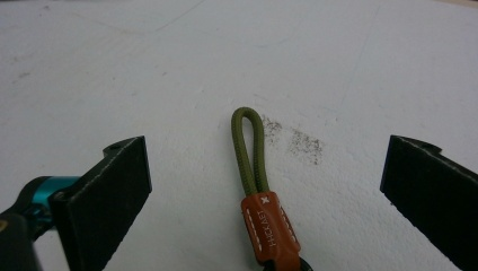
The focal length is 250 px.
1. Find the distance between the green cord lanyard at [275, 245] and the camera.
The green cord lanyard at [275, 245] sits about 11.4 centimeters away.
